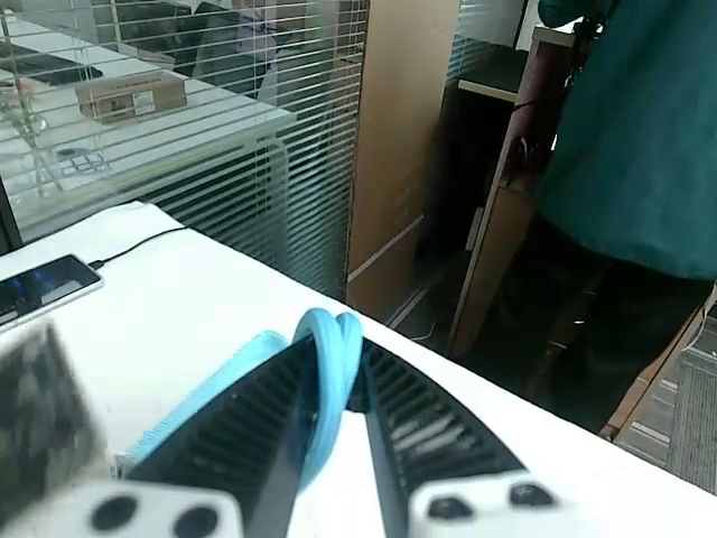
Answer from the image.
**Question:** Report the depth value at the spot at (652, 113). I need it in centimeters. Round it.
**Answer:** approximately 69 centimeters

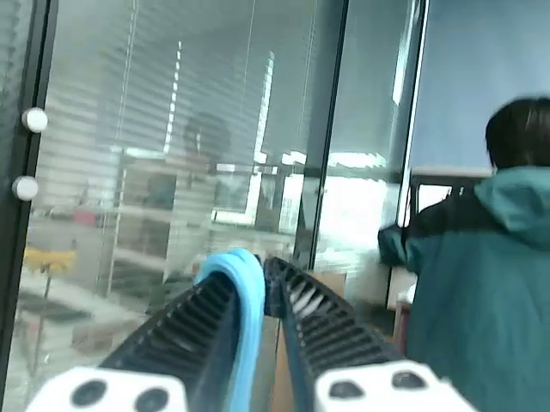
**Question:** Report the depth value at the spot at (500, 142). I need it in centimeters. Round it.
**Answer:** approximately 101 centimeters

